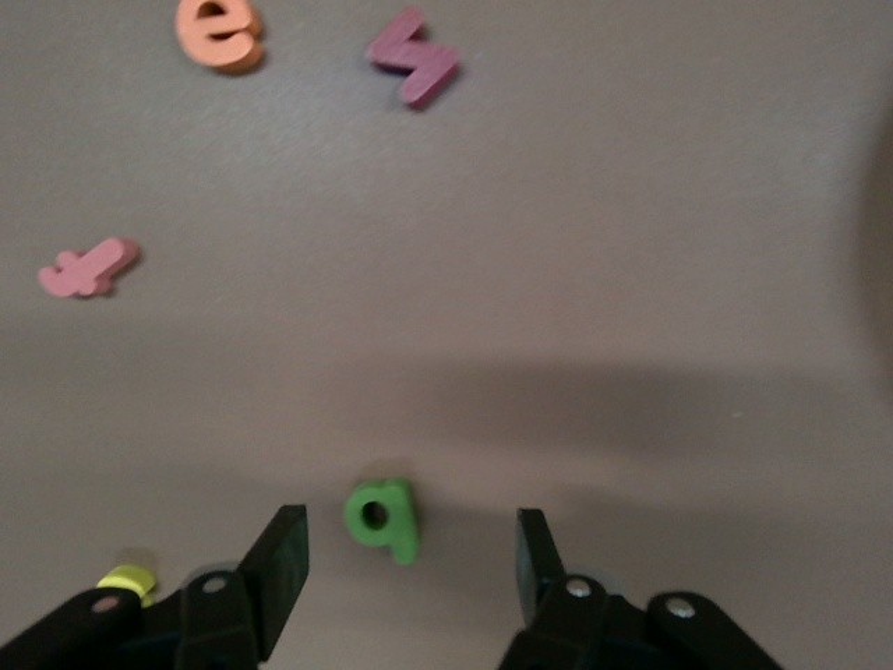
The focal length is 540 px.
* **the green bowl-and-stem letter at x=380, y=519 along-axis offset from the fingertips:** 0.045 m
* **the green bowl-and-stem letter at x=380, y=519 left-right relation to gripper:** left
